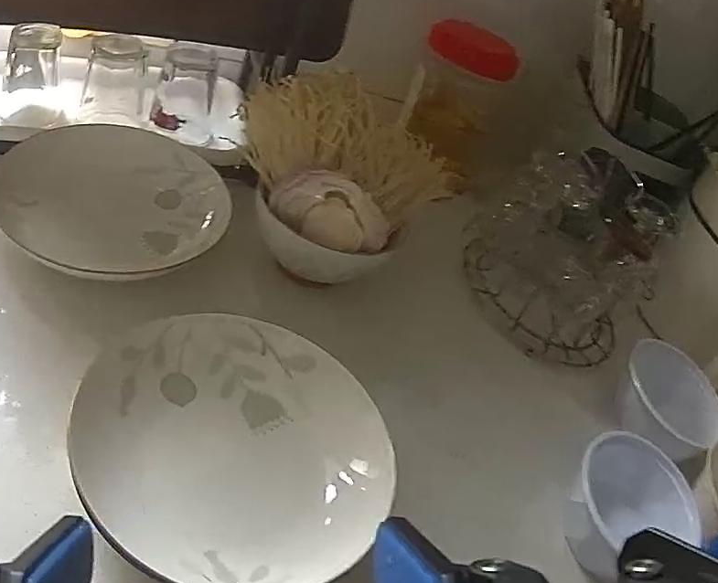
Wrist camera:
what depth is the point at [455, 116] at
about 65.8 centimeters
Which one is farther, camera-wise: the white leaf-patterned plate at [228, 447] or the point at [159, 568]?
the white leaf-patterned plate at [228, 447]
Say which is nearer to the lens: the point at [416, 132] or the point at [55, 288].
the point at [55, 288]
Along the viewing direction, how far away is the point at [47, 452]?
about 35.2 centimeters
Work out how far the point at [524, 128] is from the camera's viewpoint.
about 69.6 centimeters
